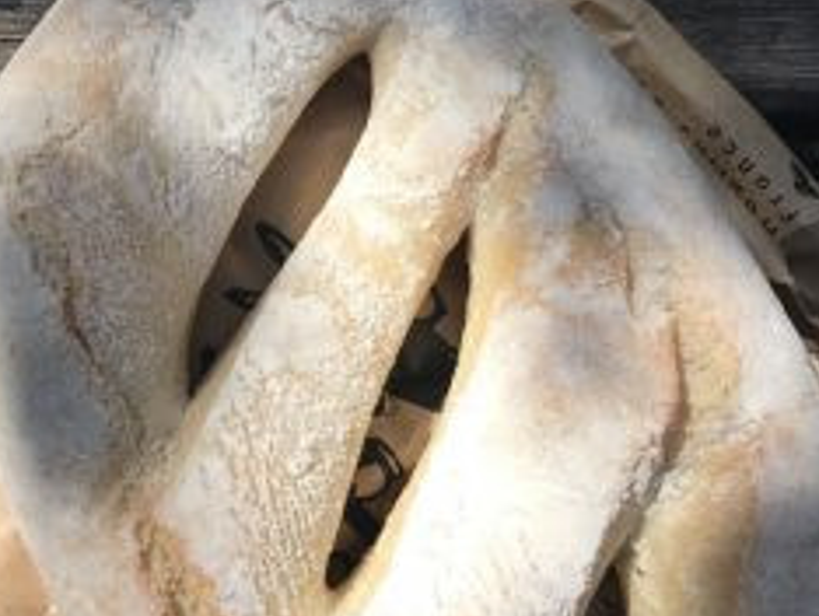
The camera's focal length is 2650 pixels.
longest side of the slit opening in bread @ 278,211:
9.8 centimetres
